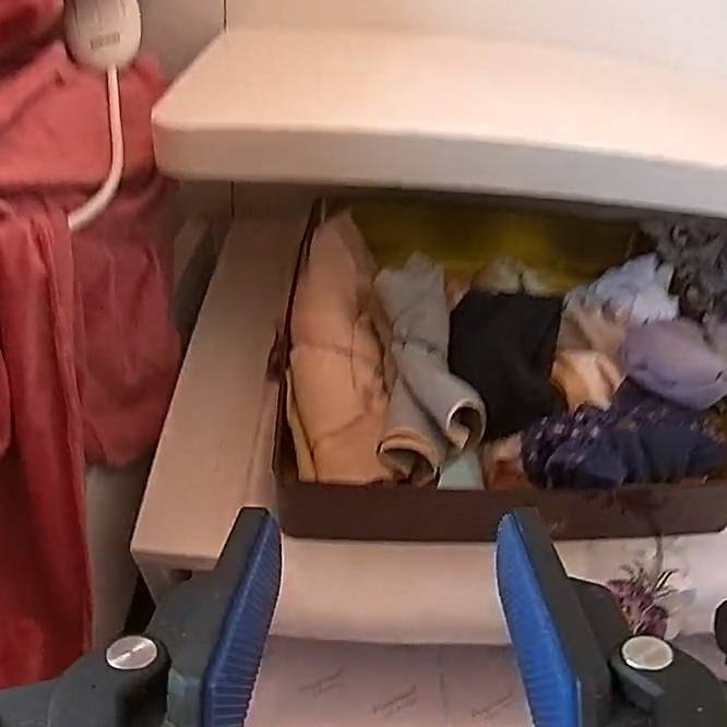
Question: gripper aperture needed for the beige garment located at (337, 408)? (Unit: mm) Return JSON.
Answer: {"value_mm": 53}

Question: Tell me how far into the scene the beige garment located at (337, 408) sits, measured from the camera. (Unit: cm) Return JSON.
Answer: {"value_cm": 36.9}

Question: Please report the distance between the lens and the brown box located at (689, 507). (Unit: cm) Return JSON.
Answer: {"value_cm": 35.1}

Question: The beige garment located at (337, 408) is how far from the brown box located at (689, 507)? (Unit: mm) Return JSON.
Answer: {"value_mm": 209}

